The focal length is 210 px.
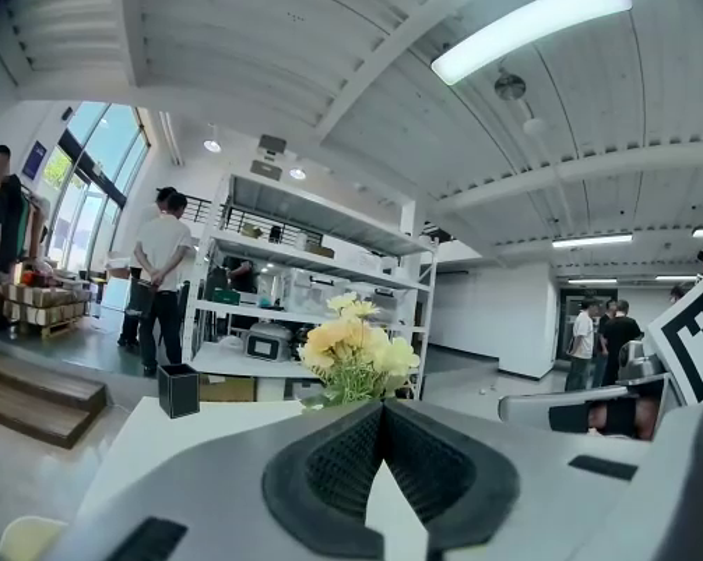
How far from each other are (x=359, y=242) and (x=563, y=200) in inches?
94.70

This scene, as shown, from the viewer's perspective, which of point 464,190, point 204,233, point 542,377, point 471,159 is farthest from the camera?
point 542,377

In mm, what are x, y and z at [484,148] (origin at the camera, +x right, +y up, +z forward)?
(1281, 1364, 1700)

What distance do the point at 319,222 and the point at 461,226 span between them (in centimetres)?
257.3

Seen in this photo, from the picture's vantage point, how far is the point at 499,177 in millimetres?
2017

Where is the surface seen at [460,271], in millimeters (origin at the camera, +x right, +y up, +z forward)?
(2954, 285, 5285)

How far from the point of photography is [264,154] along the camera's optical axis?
1.478 m

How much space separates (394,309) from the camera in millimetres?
1651

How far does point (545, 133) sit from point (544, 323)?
160.16 inches

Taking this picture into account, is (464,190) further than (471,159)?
Yes

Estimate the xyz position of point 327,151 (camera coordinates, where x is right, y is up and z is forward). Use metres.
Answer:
(-0.265, 1.329, 2.022)

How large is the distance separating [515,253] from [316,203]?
13.088ft

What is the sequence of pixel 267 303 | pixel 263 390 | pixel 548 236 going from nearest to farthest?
pixel 263 390
pixel 267 303
pixel 548 236

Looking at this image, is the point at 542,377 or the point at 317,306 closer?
the point at 317,306

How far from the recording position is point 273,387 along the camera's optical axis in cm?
132.3

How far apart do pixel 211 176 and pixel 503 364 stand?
9555 millimetres

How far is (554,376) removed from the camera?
3.596 m

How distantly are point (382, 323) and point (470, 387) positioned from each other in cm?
264.9

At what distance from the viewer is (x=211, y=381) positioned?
1.121 m

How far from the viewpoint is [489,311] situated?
4472mm

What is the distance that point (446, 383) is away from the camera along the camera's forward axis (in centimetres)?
288.7

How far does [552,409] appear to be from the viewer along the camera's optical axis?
0.280 feet
